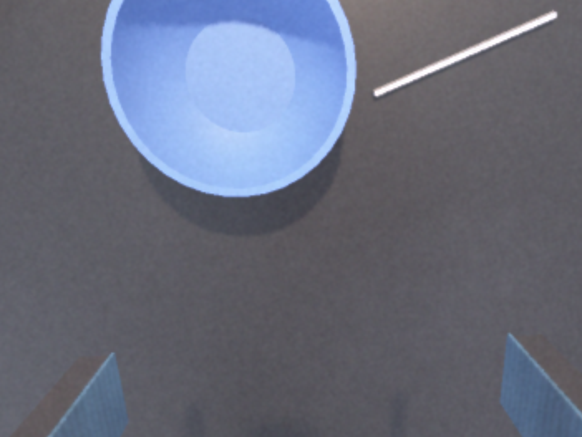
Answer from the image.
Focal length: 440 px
Tell me how far into the scene the bowl @ (227,62) sits, measured from the camera. [cm]
17.9 cm
How far is the spot at pixel (211,393) from me, looking through this camera in cm?
22.7 cm
Checking: how far is the spot at pixel (121,187) from my camera right now in cm?
19.8 cm
Where along the depth axis is the spot at pixel (176,123), counting from the camera in cm?
17.8 cm
